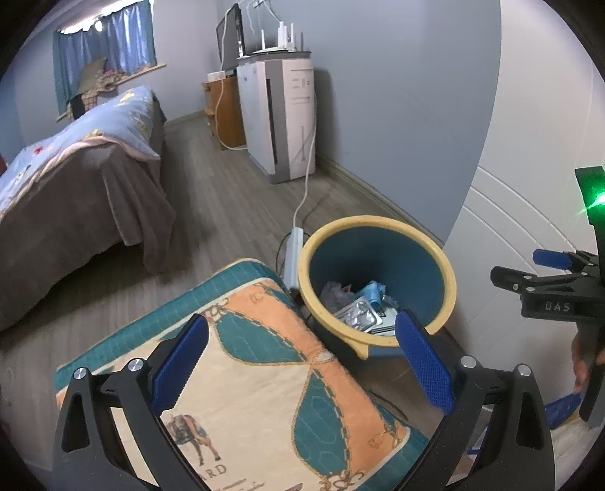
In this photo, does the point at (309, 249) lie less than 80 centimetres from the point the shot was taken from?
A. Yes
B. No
A
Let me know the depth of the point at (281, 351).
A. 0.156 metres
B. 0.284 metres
B
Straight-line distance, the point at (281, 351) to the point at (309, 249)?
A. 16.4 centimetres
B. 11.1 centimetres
A
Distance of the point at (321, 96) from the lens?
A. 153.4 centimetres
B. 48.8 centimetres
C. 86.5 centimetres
C
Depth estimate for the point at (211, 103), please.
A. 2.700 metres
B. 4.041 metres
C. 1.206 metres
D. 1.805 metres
C
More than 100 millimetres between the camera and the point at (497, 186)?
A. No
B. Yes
B
